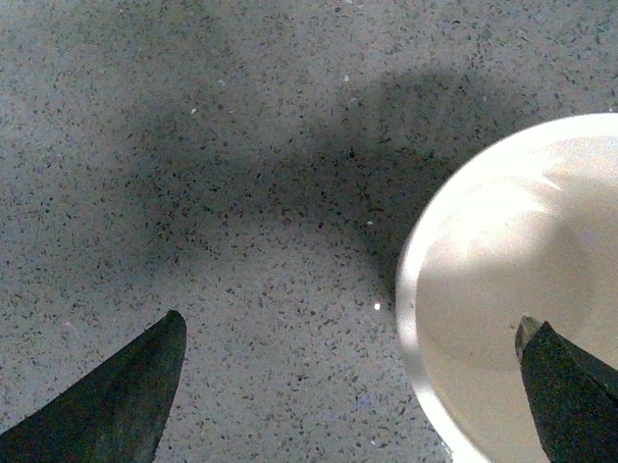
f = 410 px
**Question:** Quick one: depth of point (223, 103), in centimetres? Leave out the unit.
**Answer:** 19.7

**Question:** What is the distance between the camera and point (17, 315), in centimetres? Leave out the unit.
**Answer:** 20.5

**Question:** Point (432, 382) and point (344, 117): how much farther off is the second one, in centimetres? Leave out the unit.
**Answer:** 9.4

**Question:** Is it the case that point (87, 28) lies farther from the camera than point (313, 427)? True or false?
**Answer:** true

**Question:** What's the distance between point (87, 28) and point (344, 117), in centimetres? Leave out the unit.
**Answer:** 14.6

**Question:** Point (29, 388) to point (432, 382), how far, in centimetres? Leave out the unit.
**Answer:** 20.6

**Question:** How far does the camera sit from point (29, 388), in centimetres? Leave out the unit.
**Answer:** 20.1

